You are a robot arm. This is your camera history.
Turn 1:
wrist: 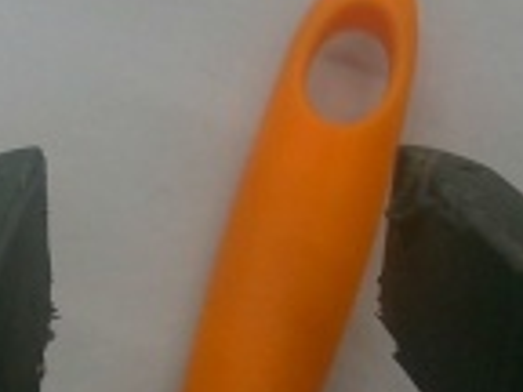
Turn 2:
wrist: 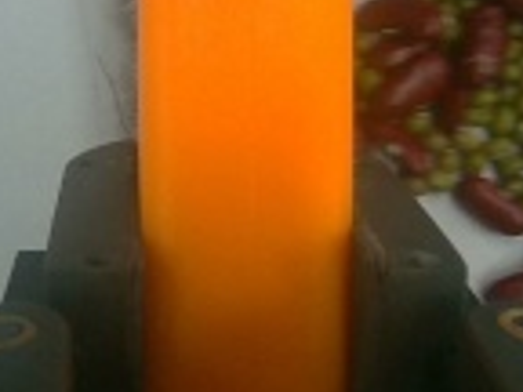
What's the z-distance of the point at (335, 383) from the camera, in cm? It's 7.7 cm away.
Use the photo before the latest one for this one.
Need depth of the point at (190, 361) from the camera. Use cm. 12.9 cm or so.
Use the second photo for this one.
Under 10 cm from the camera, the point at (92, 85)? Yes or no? No.
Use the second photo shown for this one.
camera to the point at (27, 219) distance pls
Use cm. About 14.5 cm from the camera.
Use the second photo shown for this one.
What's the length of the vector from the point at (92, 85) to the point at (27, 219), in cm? They're about 2.8 cm apart.
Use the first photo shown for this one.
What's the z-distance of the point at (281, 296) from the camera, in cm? Maybe 12.8 cm.
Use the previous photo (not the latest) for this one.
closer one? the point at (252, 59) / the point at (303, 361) The point at (303, 361).
